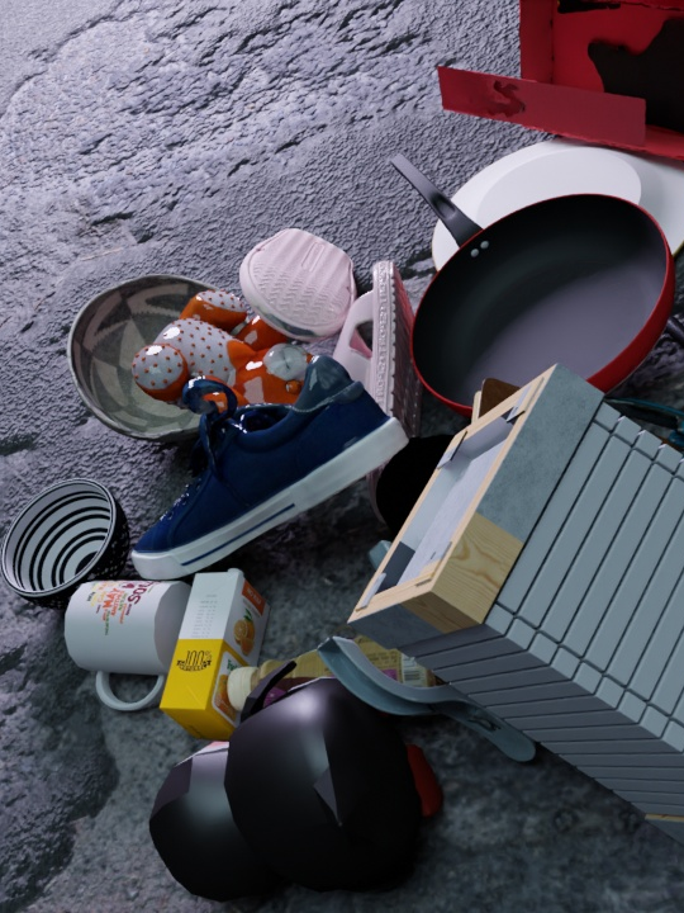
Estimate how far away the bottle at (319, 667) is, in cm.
84.5
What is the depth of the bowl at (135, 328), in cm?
110.0
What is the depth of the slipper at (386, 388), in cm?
96.8
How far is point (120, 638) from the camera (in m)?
0.915
